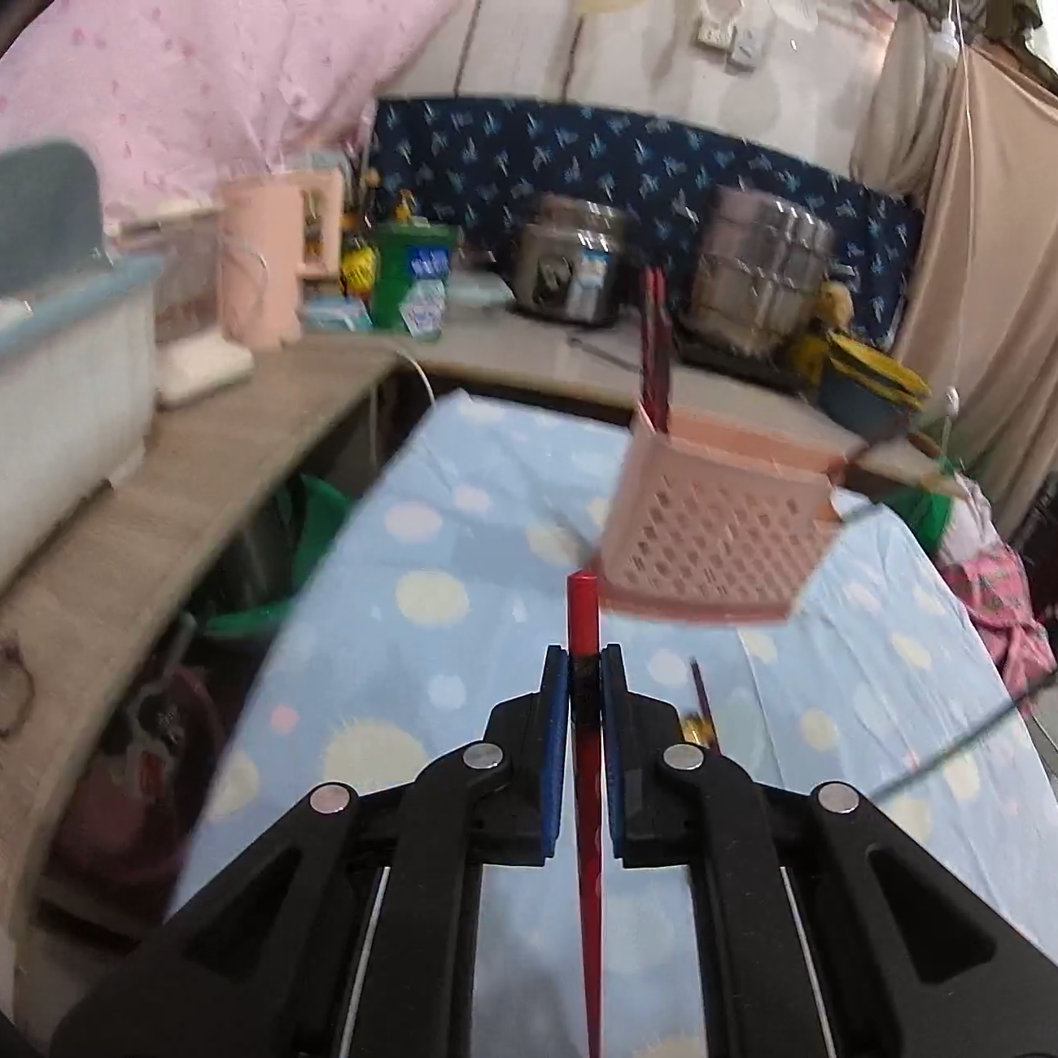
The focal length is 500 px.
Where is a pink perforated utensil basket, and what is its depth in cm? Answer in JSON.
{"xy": [717, 530], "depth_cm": 33.6}
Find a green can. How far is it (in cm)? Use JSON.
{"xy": [412, 277], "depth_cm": 64.7}
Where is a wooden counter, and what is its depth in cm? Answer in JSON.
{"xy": [200, 489], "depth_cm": 31.1}
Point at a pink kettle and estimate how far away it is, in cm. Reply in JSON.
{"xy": [273, 253], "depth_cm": 48.6}
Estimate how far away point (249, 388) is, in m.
0.46
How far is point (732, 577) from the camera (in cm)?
36.8
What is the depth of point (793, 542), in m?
0.35
